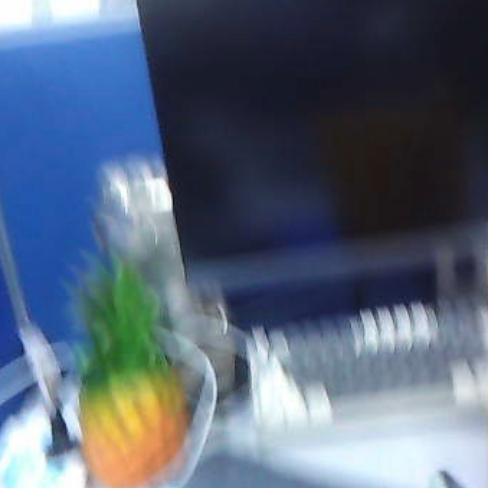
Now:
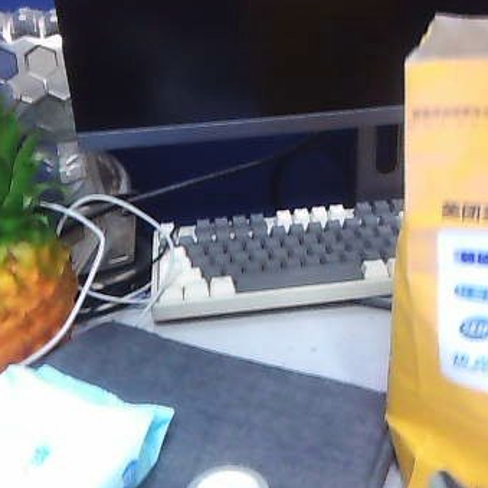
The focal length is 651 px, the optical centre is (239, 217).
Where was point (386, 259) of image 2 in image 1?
[475, 373]
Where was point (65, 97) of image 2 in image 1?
[172, 241]
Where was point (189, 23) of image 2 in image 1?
[279, 175]
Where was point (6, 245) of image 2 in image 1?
[131, 385]
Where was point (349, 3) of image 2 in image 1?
[423, 147]
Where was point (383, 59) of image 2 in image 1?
[458, 192]
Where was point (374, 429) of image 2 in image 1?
out of view
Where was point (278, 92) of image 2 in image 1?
[362, 227]
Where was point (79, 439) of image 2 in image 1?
out of view
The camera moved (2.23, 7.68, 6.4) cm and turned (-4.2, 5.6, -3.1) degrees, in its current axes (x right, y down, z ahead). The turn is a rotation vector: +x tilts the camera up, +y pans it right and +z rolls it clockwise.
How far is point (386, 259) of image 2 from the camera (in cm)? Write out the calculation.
Same point in image 1: (475, 373)
Lens distortion: small
Without the rotation = (475, 373) rotated by (4.2, -5.6, 3.1) degrees = (395, 330)
Parallax in y = 330 - 259 = 71 px
Pixels from centre = 330 - 217 = 113 px
Depth = (focal length * move down - pixels from centre * move ahead) / parallax = (651 * 7.68 - 113 * 6.4) / 71 = (4999.68 - 723.2) / 71 = 4276.48 / 71 = 60.2 cm
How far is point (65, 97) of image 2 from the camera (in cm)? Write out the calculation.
Same point in image 1: (172, 241)
Lens distortion: small
Without the rotation = (172, 241) rotated by (4.2, -5.6, 3.1) degrees = (107, 188)
Parallax in y = 188 - 97 = 91 px
Pixels from centre = 188 - 217 = -29 px
Depth = (focal length * move down - pixels from centre * move ahead) / parallax = (651 * 7.68 - (-29) * 6.4) / 91 = (4999.68 - (-185.6)) / 91 = 5185.28 / 91 = 57.0 cm
